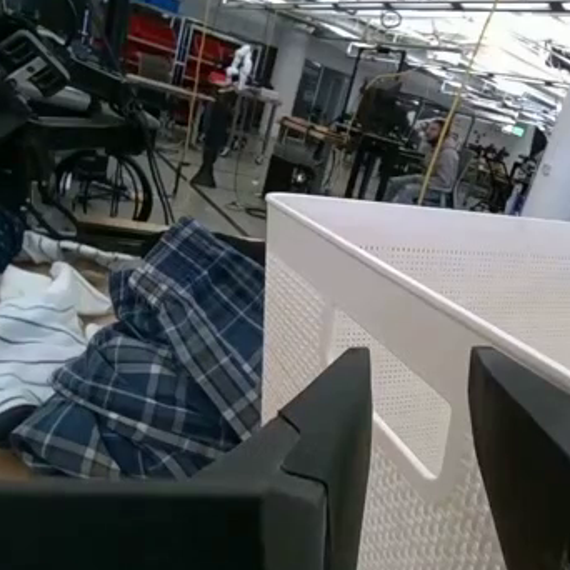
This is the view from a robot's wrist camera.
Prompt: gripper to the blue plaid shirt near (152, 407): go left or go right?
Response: left

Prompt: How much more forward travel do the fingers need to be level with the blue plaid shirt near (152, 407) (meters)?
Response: 0.187

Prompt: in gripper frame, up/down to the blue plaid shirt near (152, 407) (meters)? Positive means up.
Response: -0.136

